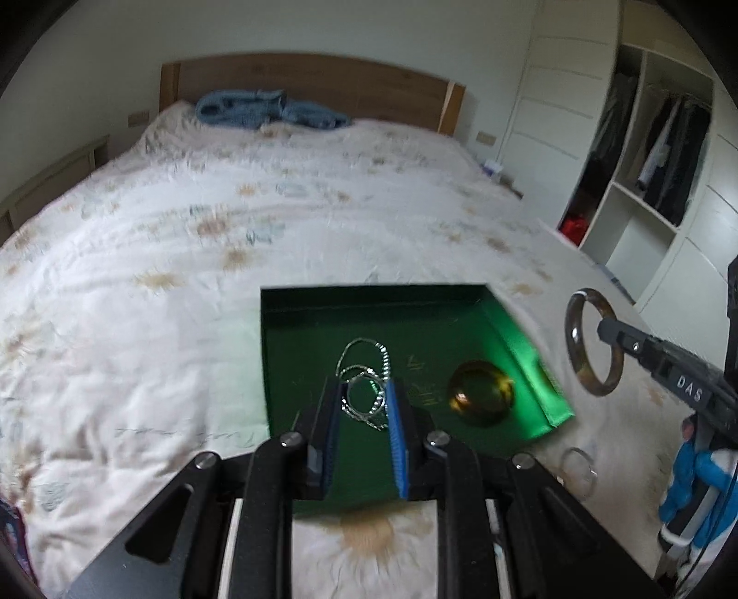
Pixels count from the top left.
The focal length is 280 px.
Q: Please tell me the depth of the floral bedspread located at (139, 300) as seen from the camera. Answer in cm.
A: About 27.1cm from the camera.
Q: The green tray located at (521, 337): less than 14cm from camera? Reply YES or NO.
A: NO
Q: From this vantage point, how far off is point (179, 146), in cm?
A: Roughly 84.3cm.
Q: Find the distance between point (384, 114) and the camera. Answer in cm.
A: 140.0cm from the camera.
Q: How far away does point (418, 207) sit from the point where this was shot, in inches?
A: The camera is 24.9in from point (418, 207).
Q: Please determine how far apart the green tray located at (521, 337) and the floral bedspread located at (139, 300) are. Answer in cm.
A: Roughly 48.1cm.
